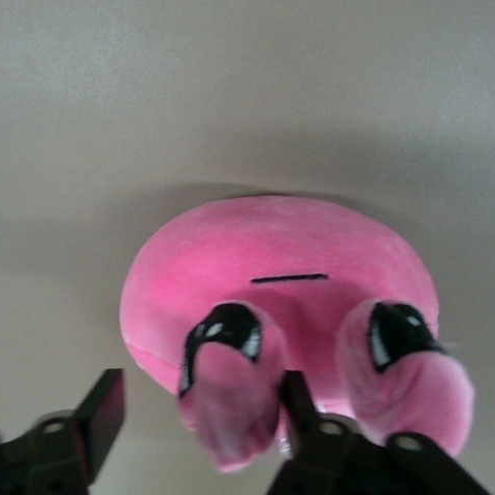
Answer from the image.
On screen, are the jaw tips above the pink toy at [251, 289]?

No.

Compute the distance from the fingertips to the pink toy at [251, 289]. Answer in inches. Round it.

About 2 inches.

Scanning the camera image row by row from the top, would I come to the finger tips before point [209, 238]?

No.

